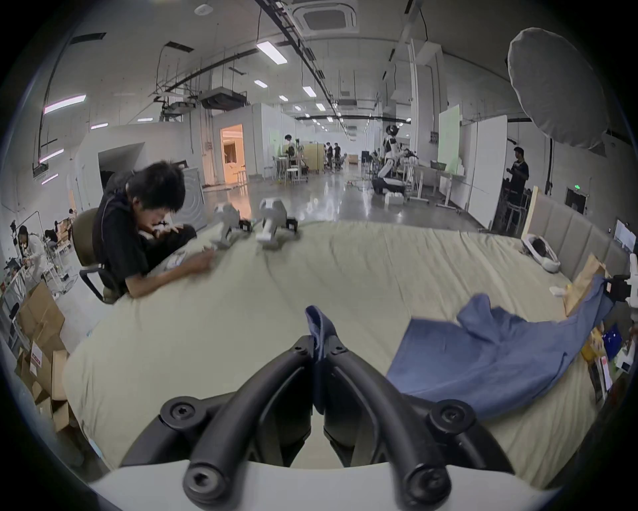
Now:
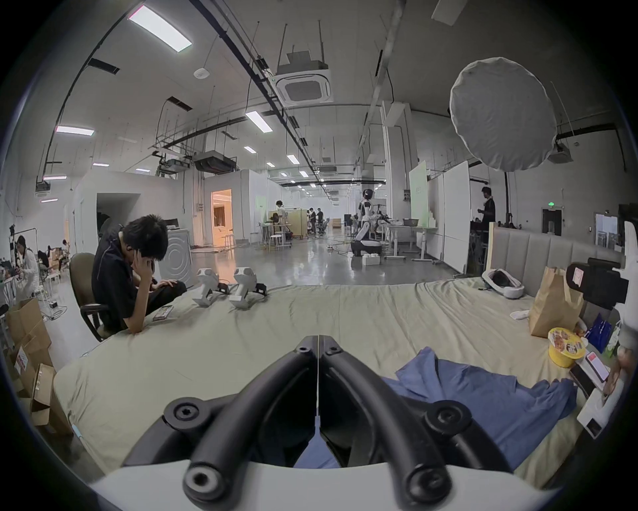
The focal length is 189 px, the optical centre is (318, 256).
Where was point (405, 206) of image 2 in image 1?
[431, 149]
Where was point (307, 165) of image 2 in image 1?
[325, 98]
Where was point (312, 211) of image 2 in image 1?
[329, 145]
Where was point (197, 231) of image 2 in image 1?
[207, 170]
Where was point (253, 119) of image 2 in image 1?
[265, 51]
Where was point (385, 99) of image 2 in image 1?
[415, 37]
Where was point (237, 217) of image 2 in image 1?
[249, 153]
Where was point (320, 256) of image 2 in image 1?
[336, 192]
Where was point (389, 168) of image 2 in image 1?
[416, 107]
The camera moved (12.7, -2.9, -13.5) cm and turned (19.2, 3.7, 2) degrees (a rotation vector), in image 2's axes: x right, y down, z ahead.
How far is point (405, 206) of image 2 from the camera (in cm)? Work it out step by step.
Same point in image 1: (431, 149)
Lens distortion: too large to triangulate
Depth ≈ 536.1 cm
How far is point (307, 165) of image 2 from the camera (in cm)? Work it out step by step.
Same point in image 1: (325, 98)
Lens distortion: too large to triangulate
Depth ≈ 713.1 cm
